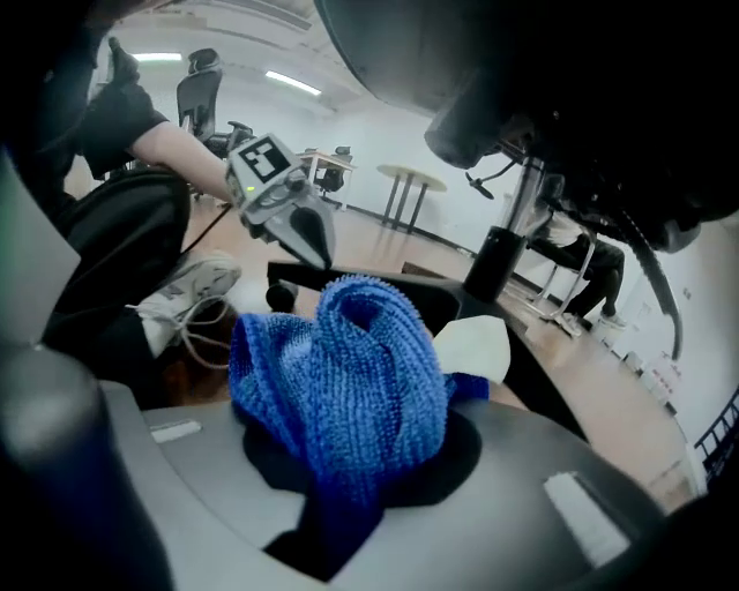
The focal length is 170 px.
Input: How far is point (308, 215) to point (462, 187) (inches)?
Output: 108.0 in
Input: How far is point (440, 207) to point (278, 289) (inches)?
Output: 106.1 in
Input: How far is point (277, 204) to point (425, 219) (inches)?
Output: 105.7 in
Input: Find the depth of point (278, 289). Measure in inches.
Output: 11.7 in
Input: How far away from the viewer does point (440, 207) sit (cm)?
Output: 234.5 cm
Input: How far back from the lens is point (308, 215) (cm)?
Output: 23.7 cm
